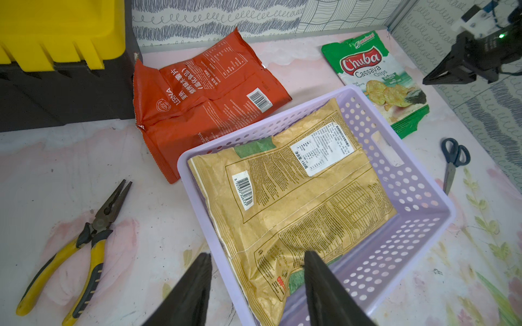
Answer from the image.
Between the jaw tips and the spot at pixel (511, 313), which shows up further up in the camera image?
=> The jaw tips.
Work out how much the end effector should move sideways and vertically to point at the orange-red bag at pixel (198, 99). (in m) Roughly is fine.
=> Left by 0.11 metres, up by 0.03 metres.
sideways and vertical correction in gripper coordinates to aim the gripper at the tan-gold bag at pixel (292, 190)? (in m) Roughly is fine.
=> Right by 0.05 metres, down by 0.08 metres.
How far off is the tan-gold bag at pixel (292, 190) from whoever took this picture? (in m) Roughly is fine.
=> 0.28 metres.
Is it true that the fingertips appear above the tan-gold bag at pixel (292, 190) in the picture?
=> No.
